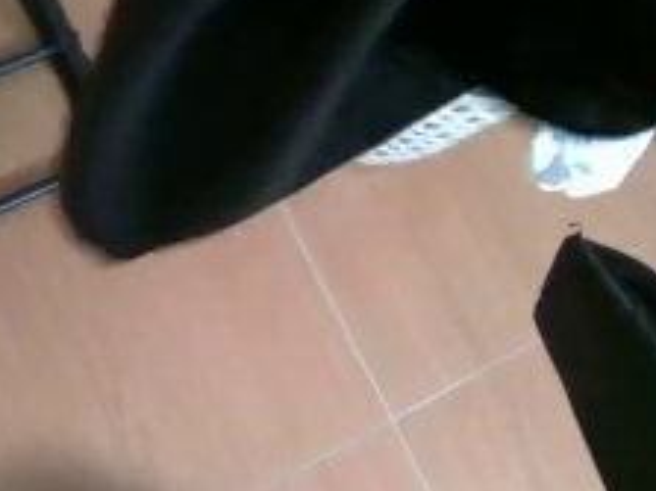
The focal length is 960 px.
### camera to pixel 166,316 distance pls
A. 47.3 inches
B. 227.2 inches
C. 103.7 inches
A

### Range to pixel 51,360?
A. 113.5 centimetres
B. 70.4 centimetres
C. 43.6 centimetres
A

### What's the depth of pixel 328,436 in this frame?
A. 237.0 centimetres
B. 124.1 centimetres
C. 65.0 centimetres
B

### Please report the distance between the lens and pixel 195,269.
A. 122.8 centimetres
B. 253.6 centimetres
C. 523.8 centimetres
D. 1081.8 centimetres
A

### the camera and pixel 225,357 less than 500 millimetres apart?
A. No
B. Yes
A

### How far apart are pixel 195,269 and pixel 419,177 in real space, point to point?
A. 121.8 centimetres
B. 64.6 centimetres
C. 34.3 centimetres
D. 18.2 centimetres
C

